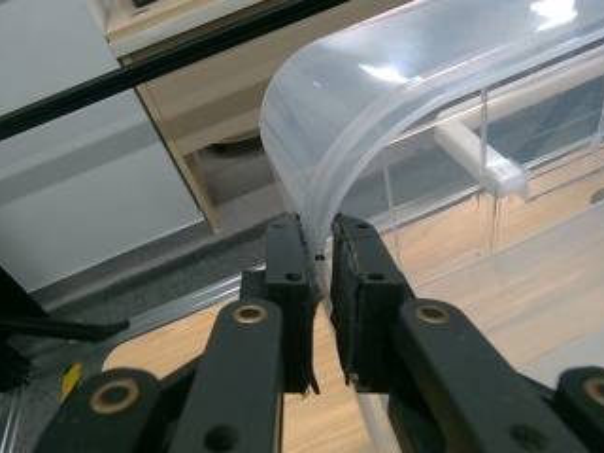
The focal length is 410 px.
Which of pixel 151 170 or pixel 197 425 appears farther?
pixel 151 170

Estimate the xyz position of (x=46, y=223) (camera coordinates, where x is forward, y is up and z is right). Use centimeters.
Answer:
(125.2, 0.9, -82.1)

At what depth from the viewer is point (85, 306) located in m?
1.370

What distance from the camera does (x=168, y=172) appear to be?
4.234 feet

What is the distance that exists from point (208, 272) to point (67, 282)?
51.8 centimetres

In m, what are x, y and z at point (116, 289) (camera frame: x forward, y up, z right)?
(1.395, -0.223, -0.655)

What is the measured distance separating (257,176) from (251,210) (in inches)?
8.67

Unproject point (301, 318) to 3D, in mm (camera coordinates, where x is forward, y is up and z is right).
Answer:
(82, -18, 0)

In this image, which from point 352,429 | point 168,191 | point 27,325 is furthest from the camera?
point 168,191

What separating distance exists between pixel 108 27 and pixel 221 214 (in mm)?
728

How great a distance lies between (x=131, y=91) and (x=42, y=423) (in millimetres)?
952

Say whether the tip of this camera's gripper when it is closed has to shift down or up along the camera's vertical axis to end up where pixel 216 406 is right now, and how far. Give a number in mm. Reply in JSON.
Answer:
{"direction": "down", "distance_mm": 17}

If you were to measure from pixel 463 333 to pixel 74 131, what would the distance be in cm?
129.3

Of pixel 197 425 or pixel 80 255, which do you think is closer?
pixel 197 425

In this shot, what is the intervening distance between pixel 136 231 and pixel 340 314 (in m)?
1.407

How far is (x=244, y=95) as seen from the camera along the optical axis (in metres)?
1.271

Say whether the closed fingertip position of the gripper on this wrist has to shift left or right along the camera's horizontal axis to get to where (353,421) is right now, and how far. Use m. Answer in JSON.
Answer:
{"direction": "right", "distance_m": 0.037}

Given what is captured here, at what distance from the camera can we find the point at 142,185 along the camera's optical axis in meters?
1.289

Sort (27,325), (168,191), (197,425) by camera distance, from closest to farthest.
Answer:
(197,425) → (27,325) → (168,191)

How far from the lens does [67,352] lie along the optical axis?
4.030ft

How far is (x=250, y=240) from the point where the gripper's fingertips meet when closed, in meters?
1.320

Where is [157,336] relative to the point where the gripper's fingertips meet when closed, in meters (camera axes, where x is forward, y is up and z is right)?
(0.317, -0.113, -0.158)

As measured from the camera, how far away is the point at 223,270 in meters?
1.350

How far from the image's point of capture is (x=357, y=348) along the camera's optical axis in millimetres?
83

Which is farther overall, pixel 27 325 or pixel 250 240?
pixel 250 240

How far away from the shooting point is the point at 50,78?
3.421 feet

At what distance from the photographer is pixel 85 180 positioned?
1217 mm
